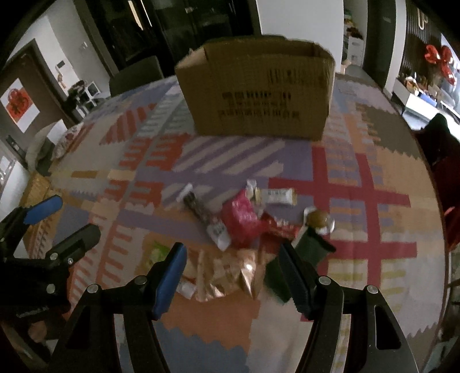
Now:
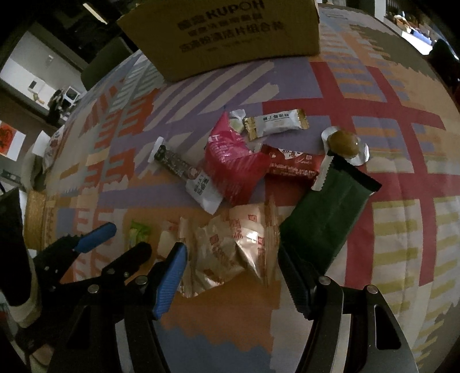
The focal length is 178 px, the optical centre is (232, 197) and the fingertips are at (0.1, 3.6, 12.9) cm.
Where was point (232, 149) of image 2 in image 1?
[246, 214]
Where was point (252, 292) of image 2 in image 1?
[240, 305]
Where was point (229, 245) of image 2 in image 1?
[236, 271]
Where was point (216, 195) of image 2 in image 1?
[228, 239]
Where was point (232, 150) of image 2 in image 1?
[246, 215]
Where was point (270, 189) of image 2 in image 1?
[263, 242]
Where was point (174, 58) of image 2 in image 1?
[210, 117]
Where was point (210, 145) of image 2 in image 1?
[232, 208]
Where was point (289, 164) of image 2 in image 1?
[278, 229]
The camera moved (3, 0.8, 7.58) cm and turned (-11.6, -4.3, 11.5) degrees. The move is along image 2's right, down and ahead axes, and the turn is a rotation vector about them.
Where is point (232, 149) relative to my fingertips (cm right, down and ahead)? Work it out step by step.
In image 1: (246, 214)
Lens distortion: small
With the camera's turn undone = (246, 214) rotated by (11.6, 4.3, -11.5) degrees = (259, 174)
Disparity in x = 259 - 232 = 27 px
Pixels from centre = 259 - 232 = 27 px
Depth = (focal length · move right - pixels from centre · move ahead) / disparity = (178 · 3 - 27 · 7.58) / 27 = (534 - 204.66) / 27 = 329.34 / 27 = 12.2 cm
Right of the camera = (x - centre x) · depth / focal length = (232 - 232) · 12.2 / 178 = 0.0 cm
Down from the camera = (y - centre y) · depth / focal length = (149 - 197) · 12.2 / 178 = -3.3 cm
From the fingertips = (right, down, depth) - fingertips = (0.0, -3.3, 12.2) - (0.1, 3.6, 12.9) = (-0.1, -6.9, -0.7) cm
Is that point where the fingertips would close? no
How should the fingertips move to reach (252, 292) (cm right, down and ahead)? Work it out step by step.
In image 1: (240, 305)
Lens distortion: too large to triangulate
Estimated depth ≈ 12.7 cm
Right of the camera ≈ 1.6 cm
Down from the camera ≈ 7.6 cm
From the fingertips = (right, down, depth) - fingertips = (1.6, 7.6, 12.7) - (0.1, 3.6, 12.9) = (1.5, 4.0, -0.2) cm
Is that point where the fingertips would close? no
